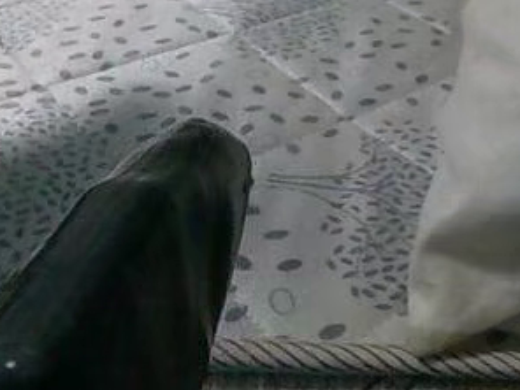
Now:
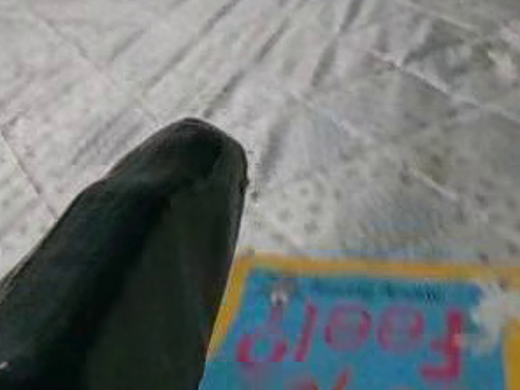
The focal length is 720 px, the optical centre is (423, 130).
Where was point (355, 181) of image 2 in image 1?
out of view
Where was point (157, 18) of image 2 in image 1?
out of view
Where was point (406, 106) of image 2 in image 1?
out of view
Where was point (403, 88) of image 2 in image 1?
out of view
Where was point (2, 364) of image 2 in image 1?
on the gripper
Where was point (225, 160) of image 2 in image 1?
on the gripper
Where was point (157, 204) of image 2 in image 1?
on the gripper
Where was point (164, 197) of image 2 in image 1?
on the gripper
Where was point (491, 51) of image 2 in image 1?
out of view
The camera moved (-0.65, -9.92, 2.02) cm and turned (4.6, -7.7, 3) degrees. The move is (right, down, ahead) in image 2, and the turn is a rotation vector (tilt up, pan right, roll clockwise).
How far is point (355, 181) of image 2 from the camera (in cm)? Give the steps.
In image 1: out of view, so can't triangulate
Estimated depth ≈ 46.5 cm
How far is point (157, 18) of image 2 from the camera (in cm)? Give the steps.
In image 1: out of view, so can't triangulate
Estimated depth ≈ 75.9 cm
